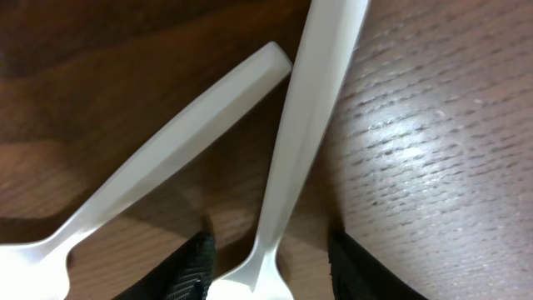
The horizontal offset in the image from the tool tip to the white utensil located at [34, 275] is 89 mm left.
